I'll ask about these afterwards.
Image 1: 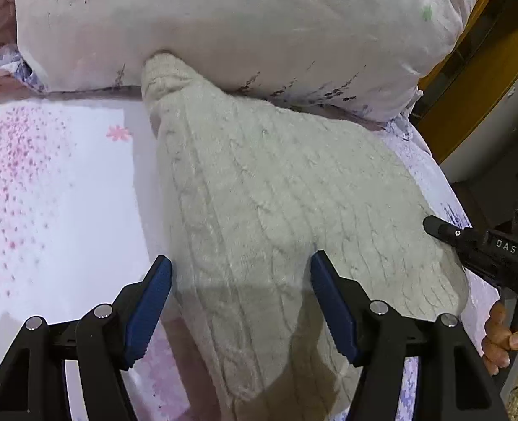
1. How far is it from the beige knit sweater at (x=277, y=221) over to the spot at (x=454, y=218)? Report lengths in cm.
~41.7 cm
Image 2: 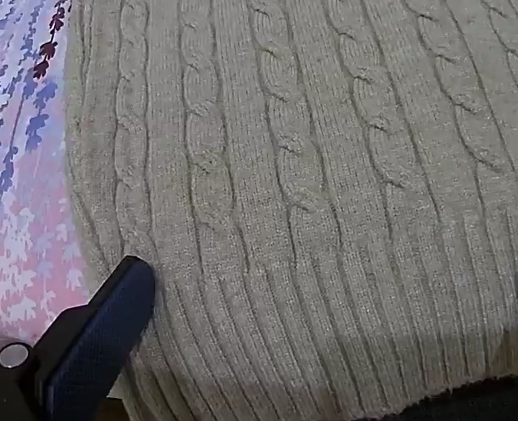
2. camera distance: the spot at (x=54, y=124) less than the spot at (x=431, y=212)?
no
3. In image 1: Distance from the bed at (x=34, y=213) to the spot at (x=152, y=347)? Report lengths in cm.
~10.3 cm
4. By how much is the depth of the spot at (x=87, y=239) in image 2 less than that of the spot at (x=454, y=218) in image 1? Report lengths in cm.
23.5 cm
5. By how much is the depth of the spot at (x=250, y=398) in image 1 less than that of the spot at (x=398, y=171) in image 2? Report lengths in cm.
3.8 cm
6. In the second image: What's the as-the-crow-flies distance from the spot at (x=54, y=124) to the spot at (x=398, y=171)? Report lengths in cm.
~12.2 cm
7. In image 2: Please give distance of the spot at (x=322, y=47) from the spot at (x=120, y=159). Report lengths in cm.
~7.6 cm
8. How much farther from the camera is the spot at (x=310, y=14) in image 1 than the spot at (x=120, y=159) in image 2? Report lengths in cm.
2.1 cm
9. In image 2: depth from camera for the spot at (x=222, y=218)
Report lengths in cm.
~12.6 cm
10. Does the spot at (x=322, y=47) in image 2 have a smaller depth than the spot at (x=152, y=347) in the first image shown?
no
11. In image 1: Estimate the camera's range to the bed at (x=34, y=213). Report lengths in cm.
~11.0 cm
